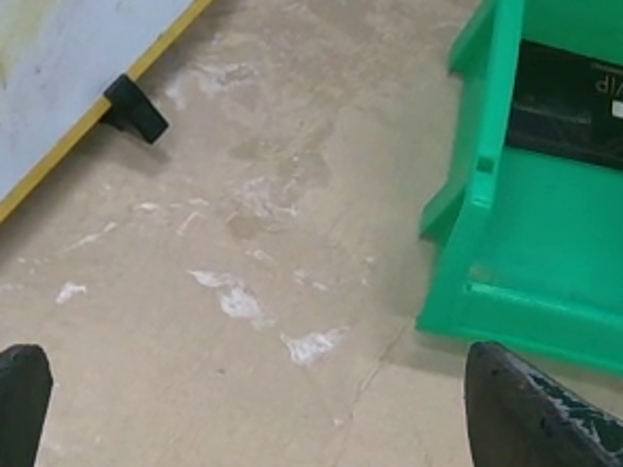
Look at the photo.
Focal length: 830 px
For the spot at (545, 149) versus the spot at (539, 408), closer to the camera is the spot at (539, 408).
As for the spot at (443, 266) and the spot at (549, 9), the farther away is the spot at (549, 9).
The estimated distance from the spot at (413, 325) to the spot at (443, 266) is 0.054 m.
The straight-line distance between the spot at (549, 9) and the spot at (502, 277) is 0.131 m.
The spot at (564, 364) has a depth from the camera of 0.373 m.
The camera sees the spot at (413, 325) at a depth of 0.376 m.
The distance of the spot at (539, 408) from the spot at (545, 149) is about 0.317 m.
